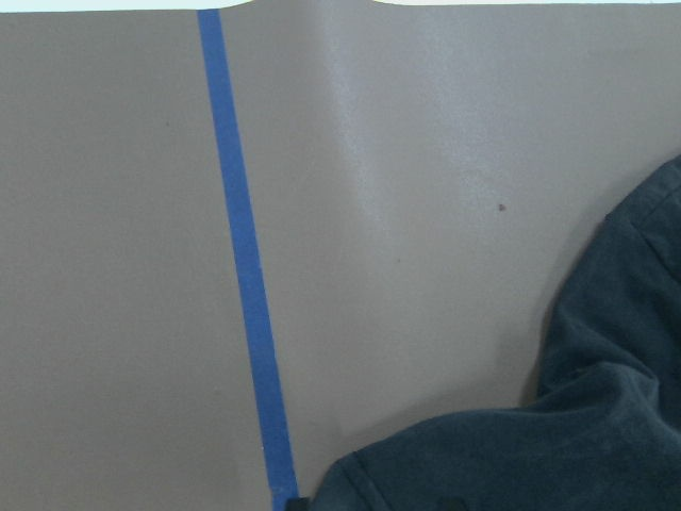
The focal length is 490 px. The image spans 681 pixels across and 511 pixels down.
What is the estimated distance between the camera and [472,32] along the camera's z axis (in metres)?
0.261

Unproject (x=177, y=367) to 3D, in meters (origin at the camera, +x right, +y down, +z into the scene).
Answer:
(-0.062, 0.041, 0.186)

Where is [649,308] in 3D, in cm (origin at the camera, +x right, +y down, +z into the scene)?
(14.3, 2.3, 22.8)

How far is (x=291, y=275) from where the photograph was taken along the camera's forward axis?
0.204 metres

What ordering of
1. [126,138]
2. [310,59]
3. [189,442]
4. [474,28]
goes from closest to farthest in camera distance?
[189,442], [126,138], [310,59], [474,28]

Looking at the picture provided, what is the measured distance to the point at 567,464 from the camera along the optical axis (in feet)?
0.619

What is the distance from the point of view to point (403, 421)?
19.7 cm

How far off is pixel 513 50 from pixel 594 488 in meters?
0.212

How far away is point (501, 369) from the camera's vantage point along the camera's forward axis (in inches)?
8.34

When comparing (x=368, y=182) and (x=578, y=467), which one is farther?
(x=368, y=182)

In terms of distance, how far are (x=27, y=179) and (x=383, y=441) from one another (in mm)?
173

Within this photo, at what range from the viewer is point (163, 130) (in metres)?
0.212

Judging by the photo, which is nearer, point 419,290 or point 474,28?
point 419,290

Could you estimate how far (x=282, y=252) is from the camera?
0.677ft

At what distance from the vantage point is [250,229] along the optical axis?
0.207 meters

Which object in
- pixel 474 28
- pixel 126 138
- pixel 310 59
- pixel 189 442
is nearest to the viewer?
pixel 189 442

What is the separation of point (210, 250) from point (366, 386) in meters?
0.084

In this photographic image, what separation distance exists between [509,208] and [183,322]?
6.10 inches

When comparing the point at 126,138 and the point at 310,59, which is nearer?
the point at 126,138

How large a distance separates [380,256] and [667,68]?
0.213 m

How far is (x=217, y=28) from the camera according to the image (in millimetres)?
231

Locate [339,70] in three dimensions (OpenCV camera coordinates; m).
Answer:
(-0.001, -0.090, 0.238)

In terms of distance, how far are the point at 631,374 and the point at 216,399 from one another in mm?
165
